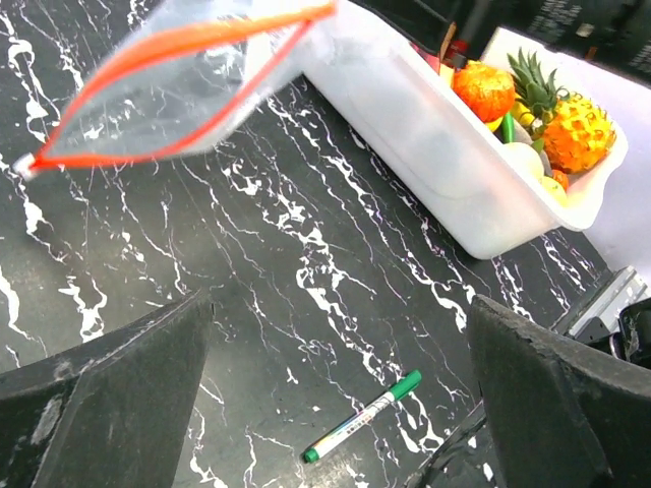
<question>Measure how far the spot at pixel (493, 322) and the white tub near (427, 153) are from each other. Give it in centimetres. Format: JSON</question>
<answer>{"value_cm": 41.2}</answer>
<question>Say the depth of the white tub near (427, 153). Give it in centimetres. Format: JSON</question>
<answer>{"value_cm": 50.3}</answer>
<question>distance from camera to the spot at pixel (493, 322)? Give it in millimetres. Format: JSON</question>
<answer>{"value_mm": 118}</answer>
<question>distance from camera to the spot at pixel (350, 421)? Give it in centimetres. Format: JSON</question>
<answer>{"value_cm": 37.8}</answer>
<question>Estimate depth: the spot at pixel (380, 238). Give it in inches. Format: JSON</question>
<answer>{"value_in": 20.0}</answer>
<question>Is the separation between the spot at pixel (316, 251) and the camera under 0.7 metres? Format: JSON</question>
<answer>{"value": true}</answer>
